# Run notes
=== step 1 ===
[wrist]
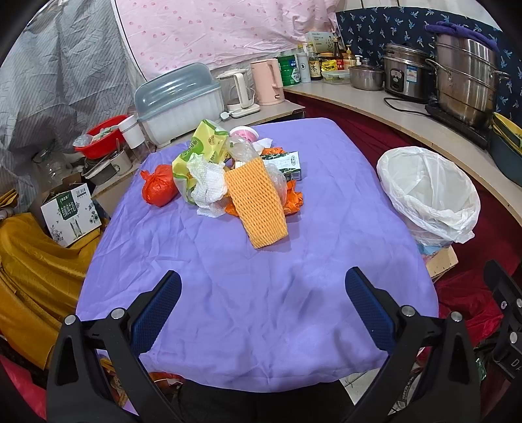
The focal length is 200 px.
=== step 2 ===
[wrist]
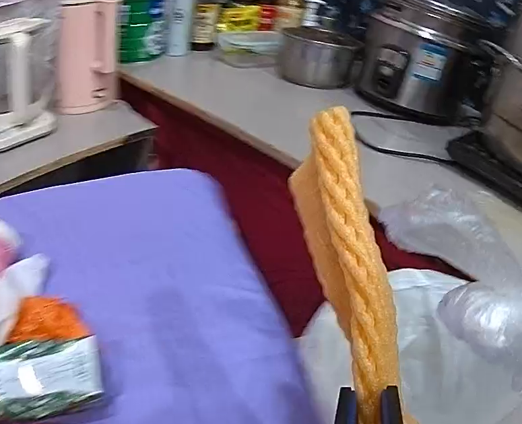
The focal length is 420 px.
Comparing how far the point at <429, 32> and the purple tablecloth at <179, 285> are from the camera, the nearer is the purple tablecloth at <179, 285>.
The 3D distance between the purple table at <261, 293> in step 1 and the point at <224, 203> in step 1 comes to 17.8 cm.
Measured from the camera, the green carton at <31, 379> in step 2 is 26.0 cm away.
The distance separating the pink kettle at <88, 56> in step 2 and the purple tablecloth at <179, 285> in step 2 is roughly 60.0 cm.
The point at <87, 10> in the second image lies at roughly 70.8 cm from the camera.
